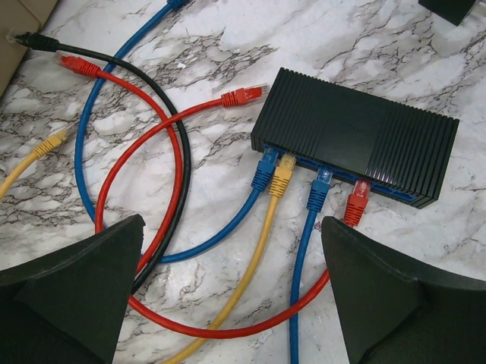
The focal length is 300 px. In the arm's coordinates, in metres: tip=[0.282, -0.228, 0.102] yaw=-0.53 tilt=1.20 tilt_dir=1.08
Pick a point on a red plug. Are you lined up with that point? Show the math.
Red plug: at (358, 199)
Spot straight below the gripper: (246, 245)
Offset right in the picture ≈ 0.083 m
Offset up in the picture ≈ 0.030 m
Picture right, in the arm's axes = (cos(yaw), sin(yaw)) = (cos(-0.53), sin(-0.53)) = (0.863, -0.506)
Picture up, in the arm's axes = (-sin(yaw), cos(yaw)) = (0.506, 0.863)
Move = offset right * picture right + offset up * picture up = 0.083 * (0.863, -0.506) + 0.030 * (0.506, 0.863) = (0.087, -0.016) m
Target = tip + move = (0.282, -0.228) + (0.087, -0.016) = (0.369, -0.244) m
Distance to move = sqrt(0.087^2 + (-0.016)^2) = 0.088 m
Lined up (within 0.02 m)? 0.088 >= 0.02, so no
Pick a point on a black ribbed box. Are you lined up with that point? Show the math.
Black ribbed box: at (377, 139)
Spot straight below the gripper: (246, 245)
Offset right in the picture ≈ 0.098 m
Offset up in the picture ≈ 0.072 m
Picture right, in the arm's axes = (cos(yaw), sin(yaw)) = (cos(-0.53), sin(-0.53)) = (0.863, -0.506)
Picture up, in the arm's axes = (-sin(yaw), cos(yaw)) = (0.506, 0.863)
Move = offset right * picture right + offset up * picture up = 0.098 * (0.863, -0.506) + 0.072 * (0.506, 0.863) = (0.121, 0.013) m
Target = tip + move = (0.282, -0.228) + (0.121, 0.013) = (0.403, -0.215) m
Distance to move = sqrt(0.121^2 + 0.013^2) = 0.122 m
Lined up (within 0.02 m)? 0.122 >= 0.02, so no
